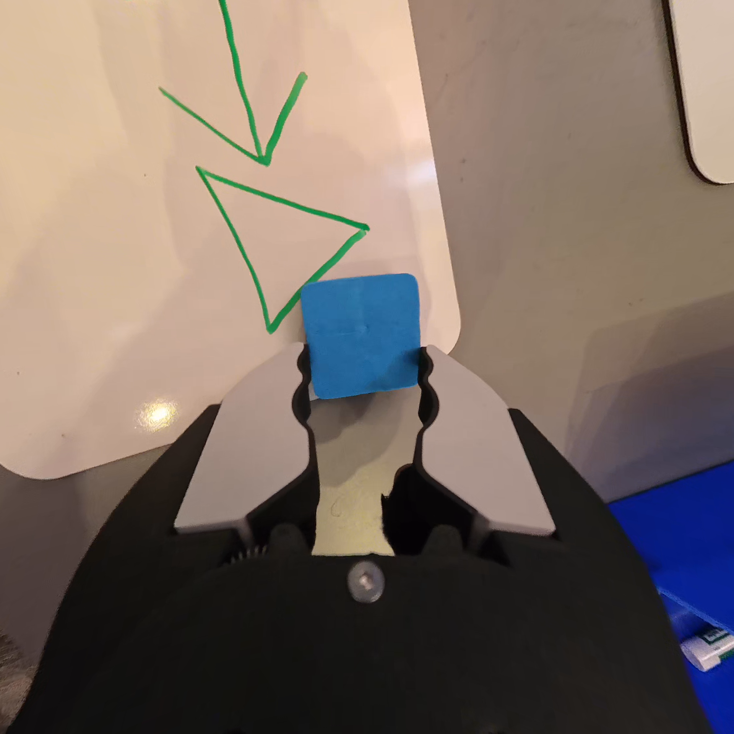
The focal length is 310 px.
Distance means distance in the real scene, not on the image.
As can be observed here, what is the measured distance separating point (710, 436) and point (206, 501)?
0.31 metres

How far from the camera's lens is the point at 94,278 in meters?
0.13

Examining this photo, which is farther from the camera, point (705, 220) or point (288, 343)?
point (705, 220)

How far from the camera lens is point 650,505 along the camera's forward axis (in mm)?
203

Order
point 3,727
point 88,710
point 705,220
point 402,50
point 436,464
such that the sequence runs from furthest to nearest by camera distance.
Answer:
point 3,727, point 705,220, point 402,50, point 436,464, point 88,710

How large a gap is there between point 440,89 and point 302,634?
186 mm

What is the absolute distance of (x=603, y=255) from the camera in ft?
0.55

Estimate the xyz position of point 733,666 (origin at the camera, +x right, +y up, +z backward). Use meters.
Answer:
(0.300, -0.245, -0.252)

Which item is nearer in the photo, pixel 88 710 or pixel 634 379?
pixel 88 710

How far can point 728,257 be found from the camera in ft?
0.59

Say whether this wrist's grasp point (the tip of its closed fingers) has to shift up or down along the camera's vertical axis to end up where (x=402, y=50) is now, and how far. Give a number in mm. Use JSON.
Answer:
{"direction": "up", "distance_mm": 122}

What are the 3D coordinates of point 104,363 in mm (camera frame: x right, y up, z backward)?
(-117, 1, -138)

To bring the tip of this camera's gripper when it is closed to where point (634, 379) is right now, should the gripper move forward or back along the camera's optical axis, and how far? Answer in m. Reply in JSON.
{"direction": "forward", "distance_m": 0.046}

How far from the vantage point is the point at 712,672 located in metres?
0.25

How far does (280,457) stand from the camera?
0.07m

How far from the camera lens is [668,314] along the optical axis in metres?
0.18

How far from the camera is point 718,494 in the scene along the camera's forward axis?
198mm

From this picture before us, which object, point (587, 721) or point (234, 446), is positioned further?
point (234, 446)

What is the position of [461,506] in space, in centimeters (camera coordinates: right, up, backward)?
(2.0, -3.0, -6.5)

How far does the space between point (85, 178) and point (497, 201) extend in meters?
0.17

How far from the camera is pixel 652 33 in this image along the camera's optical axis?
0.14m

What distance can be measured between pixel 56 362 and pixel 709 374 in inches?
14.28

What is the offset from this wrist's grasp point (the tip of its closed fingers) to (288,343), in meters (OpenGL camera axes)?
(-0.037, 0.003, -0.005)

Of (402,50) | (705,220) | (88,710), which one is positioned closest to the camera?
(88,710)

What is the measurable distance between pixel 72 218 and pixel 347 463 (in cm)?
16.2

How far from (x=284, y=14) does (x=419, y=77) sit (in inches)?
2.21

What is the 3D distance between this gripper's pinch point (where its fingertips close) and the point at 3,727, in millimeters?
1078
